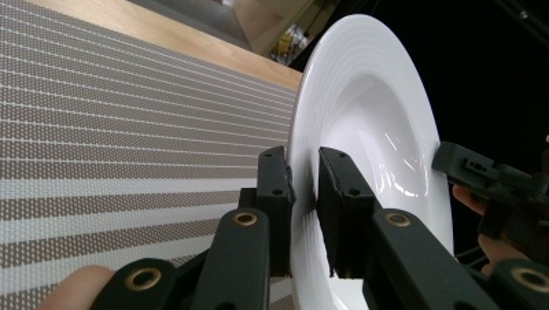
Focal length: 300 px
Q1. From where this photo was taken, how far away is point (312, 189), in inches? Tell me briefly.
A1. Around 4.4 inches.

Q2. At what distance from the camera does point (95, 11) appear, in inches? Tell me briefly.
A2. 10.3 inches, roughly.

Q3. Is the separation between point (199, 10) and the camera under 150 inches? (Y/N)
A3. Y

